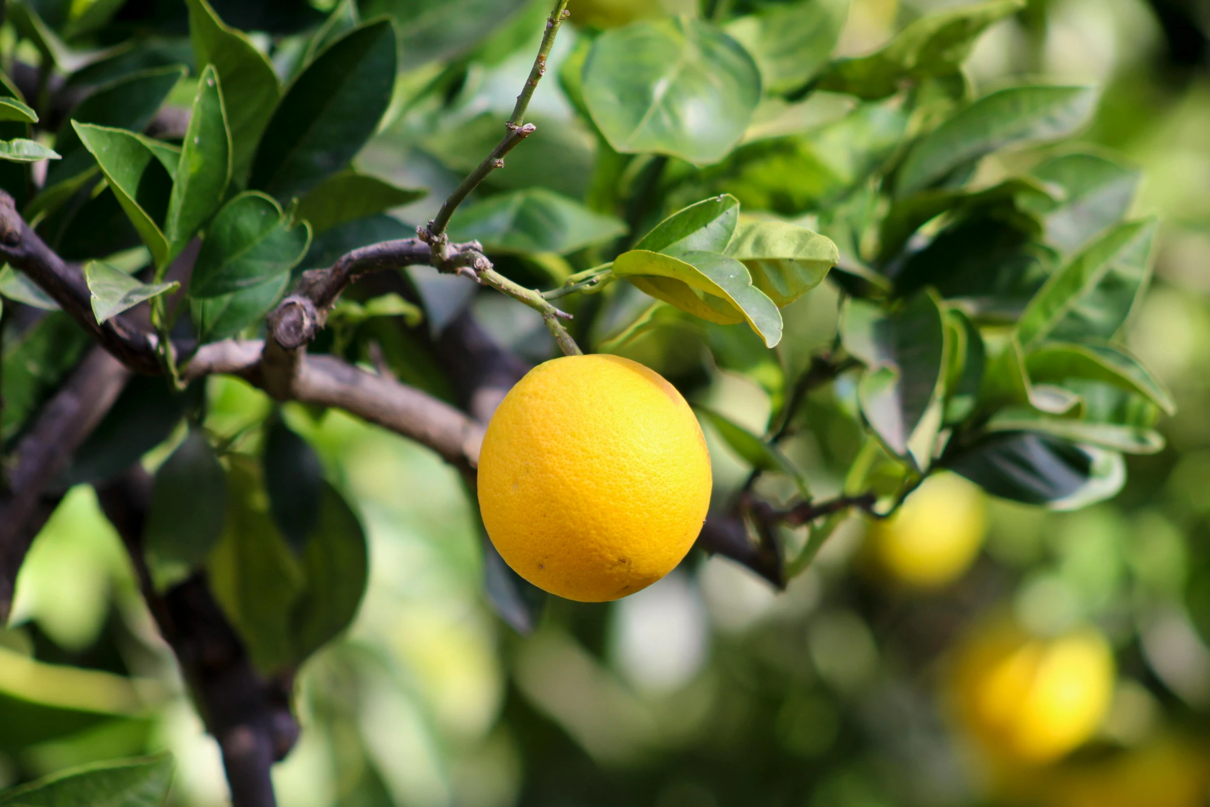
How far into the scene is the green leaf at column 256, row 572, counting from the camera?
0.413 metres
